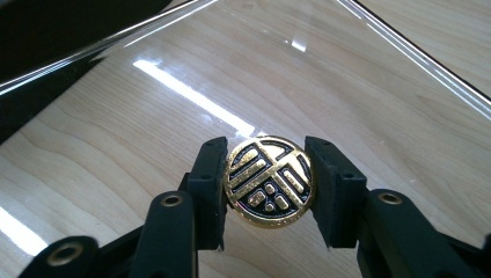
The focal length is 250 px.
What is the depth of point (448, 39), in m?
0.213
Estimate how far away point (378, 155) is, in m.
0.168
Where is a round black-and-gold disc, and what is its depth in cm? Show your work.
Pixel: (268, 183)
Edge pixels: (261, 136), (275, 227)
Apparent size = √((275 - 261)² + (227 - 136)²) = 92 px
Real size ≈ 3.3 cm
Distance = focal length × real size / apparent size = 250 × 3.3 / 92 = 9.0 cm
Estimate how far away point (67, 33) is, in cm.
18.3
